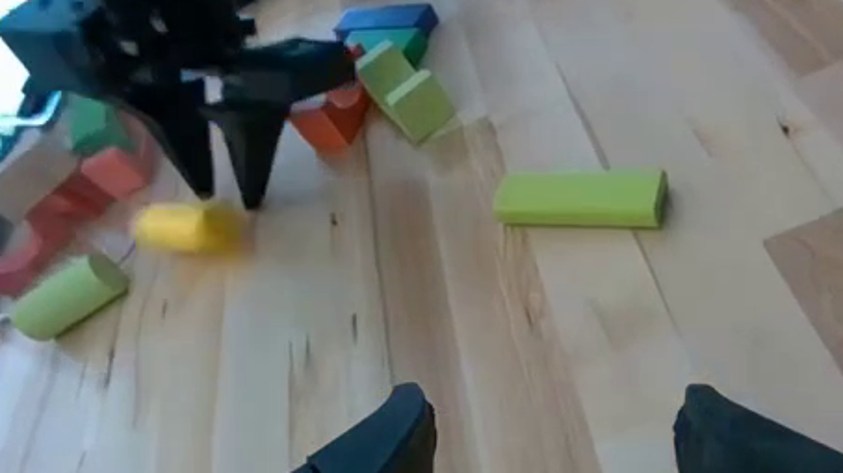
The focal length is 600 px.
Set the gripper width for the yellow-green bar at [613, 197]: how wide is it? Reply in plain English.
Answer:
Side to side, the width of the yellow-green bar at [613, 197] is about 2.4 cm.
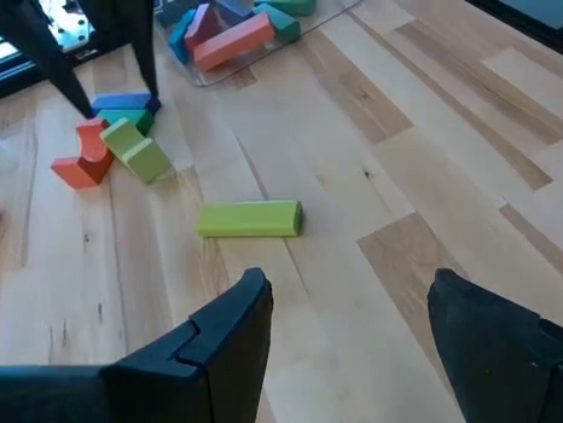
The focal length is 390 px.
Set the gripper width for the lime-green block at [259, 218]: how wide is it? Reply in plain English.
Answer:
Side to side, the width of the lime-green block at [259, 218] is about 2.5 cm.
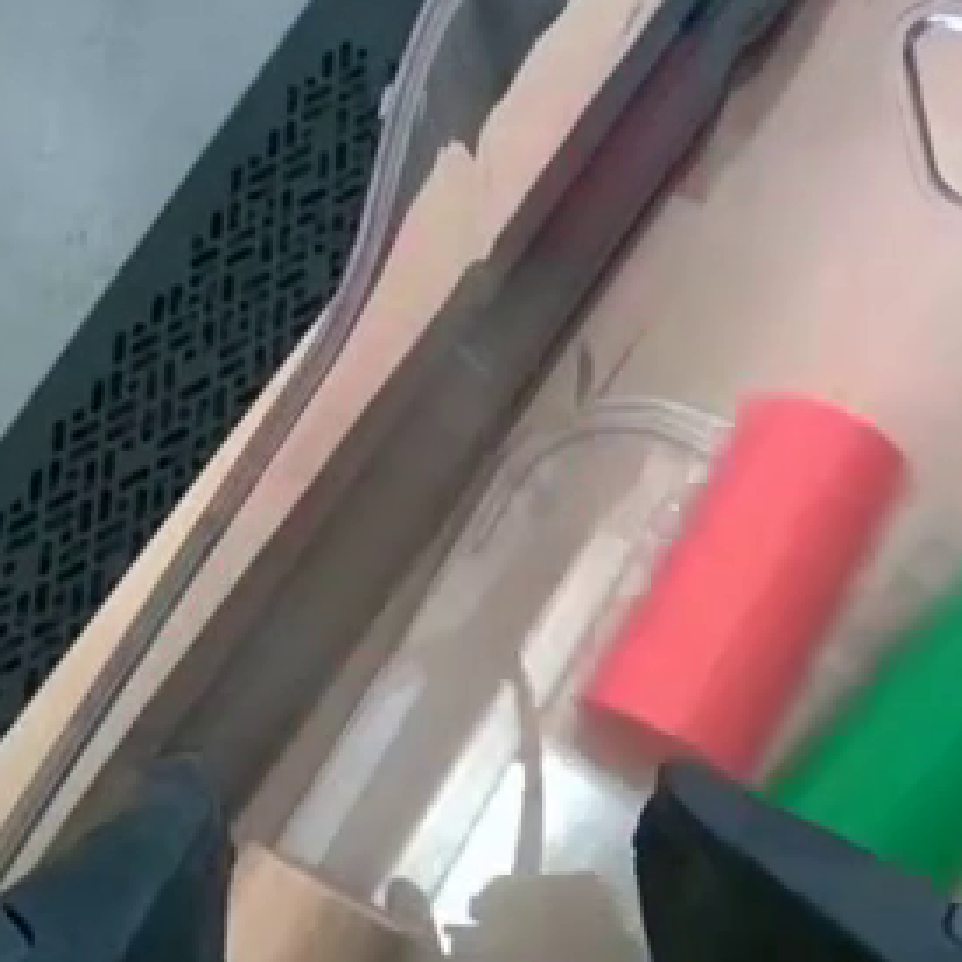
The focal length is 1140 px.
Set the gripper width for the red cylinder at [708, 659]: how wide is it? Reply in plain English.
Answer:
Side to side, the width of the red cylinder at [708, 659] is about 2.9 cm.
